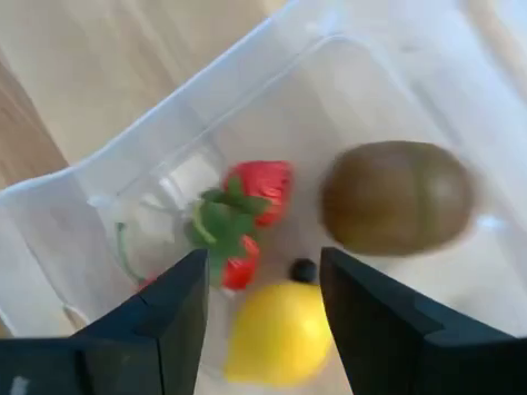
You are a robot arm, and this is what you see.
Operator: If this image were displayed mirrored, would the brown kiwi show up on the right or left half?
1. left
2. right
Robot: 1
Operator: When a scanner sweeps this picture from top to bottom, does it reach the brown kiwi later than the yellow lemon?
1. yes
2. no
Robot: 2
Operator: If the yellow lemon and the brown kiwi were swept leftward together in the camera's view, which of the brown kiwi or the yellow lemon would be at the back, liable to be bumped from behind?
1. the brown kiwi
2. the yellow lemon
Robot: 1
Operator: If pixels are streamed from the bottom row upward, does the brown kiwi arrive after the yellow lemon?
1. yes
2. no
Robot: 1
